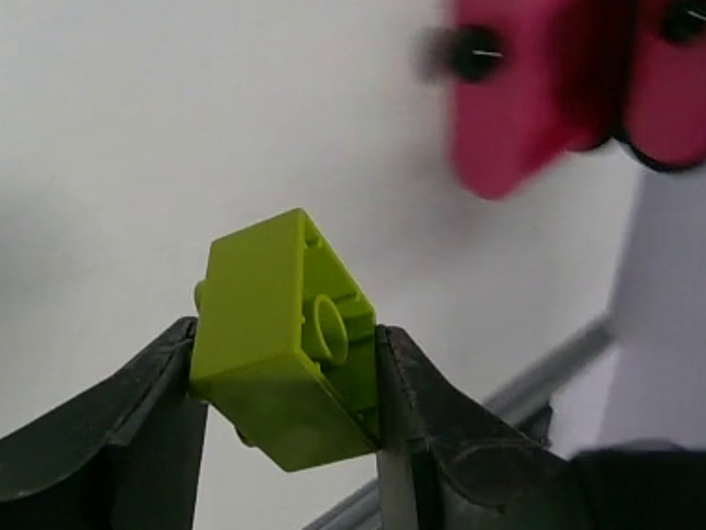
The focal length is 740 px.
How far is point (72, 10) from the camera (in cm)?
22.3
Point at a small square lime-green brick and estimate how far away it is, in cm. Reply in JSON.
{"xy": [283, 341], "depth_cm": 11.8}
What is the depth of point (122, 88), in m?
0.245
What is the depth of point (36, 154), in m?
0.230
